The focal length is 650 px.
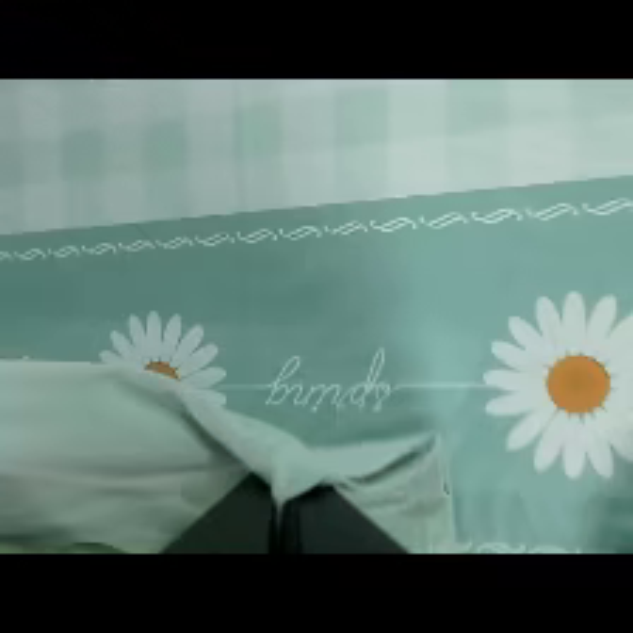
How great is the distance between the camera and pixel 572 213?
428mm

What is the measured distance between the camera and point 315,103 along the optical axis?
47.9cm

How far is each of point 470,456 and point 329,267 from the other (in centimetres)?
16.9

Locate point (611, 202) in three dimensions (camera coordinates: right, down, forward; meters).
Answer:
(0.218, -0.097, 0.420)

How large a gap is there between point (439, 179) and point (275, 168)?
0.121 m

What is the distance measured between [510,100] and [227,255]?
22.7 cm

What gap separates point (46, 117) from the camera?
1.789 feet

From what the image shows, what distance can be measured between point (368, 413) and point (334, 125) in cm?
21.3

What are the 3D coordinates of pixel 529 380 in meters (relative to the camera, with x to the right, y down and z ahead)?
(0.173, 0.019, 0.440)

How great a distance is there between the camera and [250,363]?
50.0cm

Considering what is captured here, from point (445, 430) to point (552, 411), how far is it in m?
0.072

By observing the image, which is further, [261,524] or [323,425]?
[323,425]

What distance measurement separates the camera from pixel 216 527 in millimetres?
142

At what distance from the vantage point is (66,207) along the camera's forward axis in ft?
1.792

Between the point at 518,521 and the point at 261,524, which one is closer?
the point at 261,524

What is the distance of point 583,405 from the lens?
43.0 cm

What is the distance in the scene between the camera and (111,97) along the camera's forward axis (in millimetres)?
526

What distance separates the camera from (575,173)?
429 mm

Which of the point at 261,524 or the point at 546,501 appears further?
the point at 546,501

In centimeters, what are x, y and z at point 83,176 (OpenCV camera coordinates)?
(-15.9, -14.6, 53.9)

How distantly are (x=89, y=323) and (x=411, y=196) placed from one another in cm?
27.9
